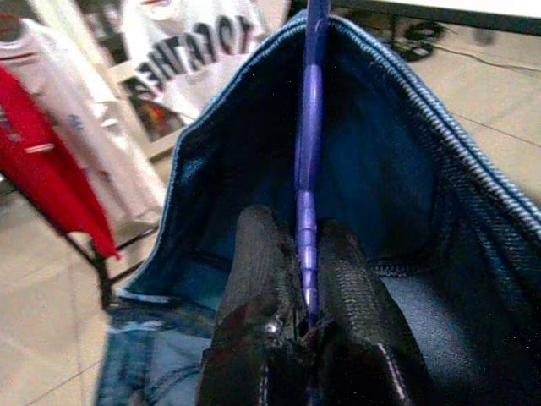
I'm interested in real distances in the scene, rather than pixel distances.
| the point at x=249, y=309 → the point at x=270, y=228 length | 2.4 cm |
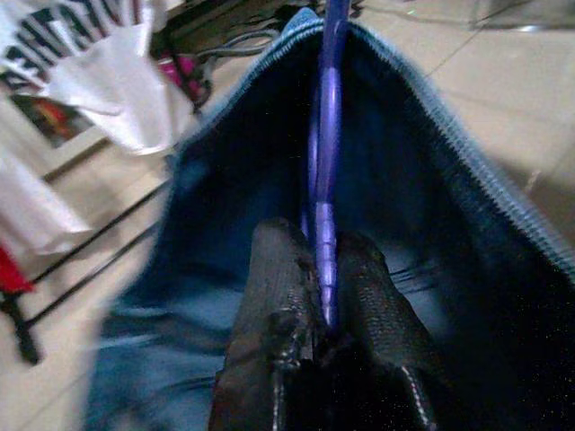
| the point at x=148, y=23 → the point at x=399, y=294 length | 87.0 cm |
